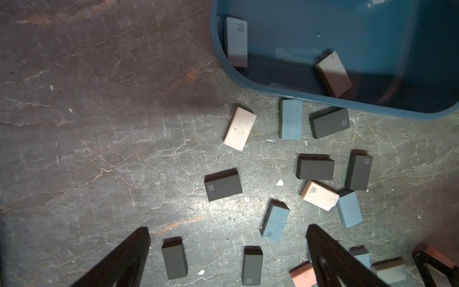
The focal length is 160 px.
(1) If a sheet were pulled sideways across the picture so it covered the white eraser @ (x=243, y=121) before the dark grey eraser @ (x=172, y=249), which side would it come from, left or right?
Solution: Right.
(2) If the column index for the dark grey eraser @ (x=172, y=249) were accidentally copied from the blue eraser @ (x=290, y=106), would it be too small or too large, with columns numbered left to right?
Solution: Too large.
